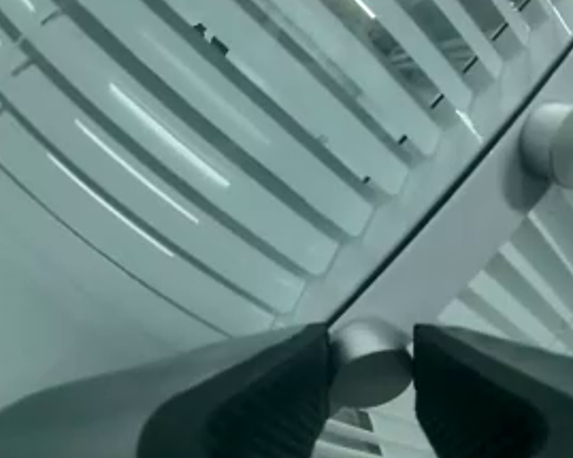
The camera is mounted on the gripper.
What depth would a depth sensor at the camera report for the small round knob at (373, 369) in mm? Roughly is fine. The small round knob at (373, 369) sits about 107 mm away.
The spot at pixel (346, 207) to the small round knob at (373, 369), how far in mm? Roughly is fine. Estimated: 63 mm.
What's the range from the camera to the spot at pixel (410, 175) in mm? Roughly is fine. Roughly 124 mm.
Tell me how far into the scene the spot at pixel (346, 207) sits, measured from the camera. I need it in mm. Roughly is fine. The spot at pixel (346, 207) sits about 131 mm away.
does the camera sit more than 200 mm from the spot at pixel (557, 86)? Nope
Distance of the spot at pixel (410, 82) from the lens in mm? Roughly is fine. Around 112 mm.
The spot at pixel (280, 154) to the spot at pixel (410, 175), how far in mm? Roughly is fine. About 54 mm apart.
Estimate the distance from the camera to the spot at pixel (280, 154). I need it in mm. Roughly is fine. Roughly 123 mm.
